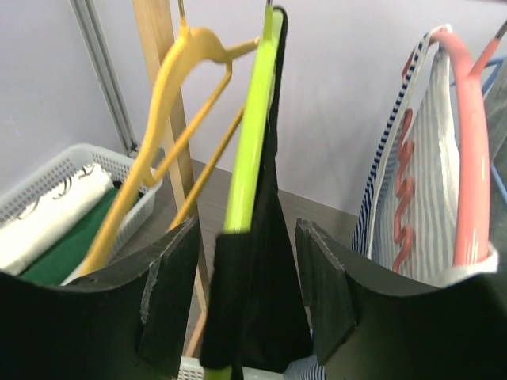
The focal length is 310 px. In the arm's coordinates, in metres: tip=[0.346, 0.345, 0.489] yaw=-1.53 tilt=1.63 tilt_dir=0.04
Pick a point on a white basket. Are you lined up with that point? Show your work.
White basket: pixel (191, 367)
Where the gripper would land, going straight down: (248, 227)
Offset right in the image ~ -0.076 m
Offset up in the image ~ 0.025 m (as if seen from straight overhead; perspective puts the point's pixel below the landing spot)
Image right, in the arm's axes = (cos(yaw), sin(yaw)) = (cos(-1.53), sin(-1.53)) = (0.041, -0.999)
Image up, in the arm's axes = (-sin(yaw), cos(yaw)) = (0.999, 0.041)
Move = offset right * image right + offset up * image up = -0.076 * (0.041, -0.999) + 0.025 * (0.999, 0.041) = (0.022, 0.077) m
Goal = tip + move = (0.346, 0.345) + (0.022, 0.077) = (0.368, 0.422) m
Distance to move = sqrt(0.022**2 + 0.077**2) = 0.080 m
Lined up (within 0.02 m)? 0.080 >= 0.02, so no
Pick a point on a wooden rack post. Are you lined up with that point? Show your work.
Wooden rack post: pixel (154, 19)
Where the gripper would land, going straight down: (248, 227)
Offset right in the image ~ -0.060 m
Offset up in the image ~ 0.115 m
Image right, in the arm's axes = (cos(yaw), sin(yaw)) = (cos(-1.53), sin(-1.53)) = (0.041, -0.999)
Image up, in the arm's axes = (-sin(yaw), cos(yaw)) = (0.999, 0.041)
Move = offset right * image right + offset up * image up = -0.060 * (0.041, -0.999) + 0.115 * (0.999, 0.041) = (0.112, 0.065) m
Goal = tip + move = (0.346, 0.345) + (0.112, 0.065) = (0.458, 0.410) m
Distance to move = sqrt(0.112**2 + 0.065**2) = 0.129 m
Lined up (within 0.02 m)? 0.129 >= 0.02, so no
